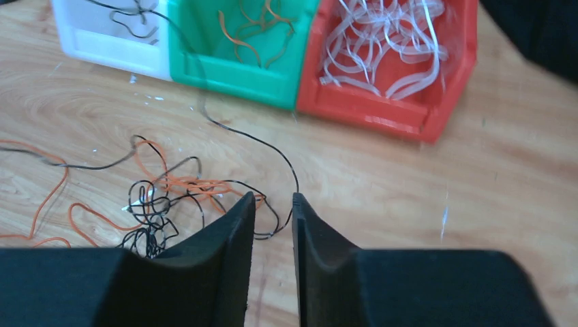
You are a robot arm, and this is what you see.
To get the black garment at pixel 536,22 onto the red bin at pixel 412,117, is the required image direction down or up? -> Down.
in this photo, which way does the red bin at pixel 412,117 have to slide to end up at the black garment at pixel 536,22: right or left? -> Right.
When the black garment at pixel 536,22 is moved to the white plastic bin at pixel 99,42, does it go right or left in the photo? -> Left.
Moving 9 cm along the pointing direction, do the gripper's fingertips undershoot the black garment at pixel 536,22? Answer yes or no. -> Yes.
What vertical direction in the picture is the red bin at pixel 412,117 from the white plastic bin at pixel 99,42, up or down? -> Down.
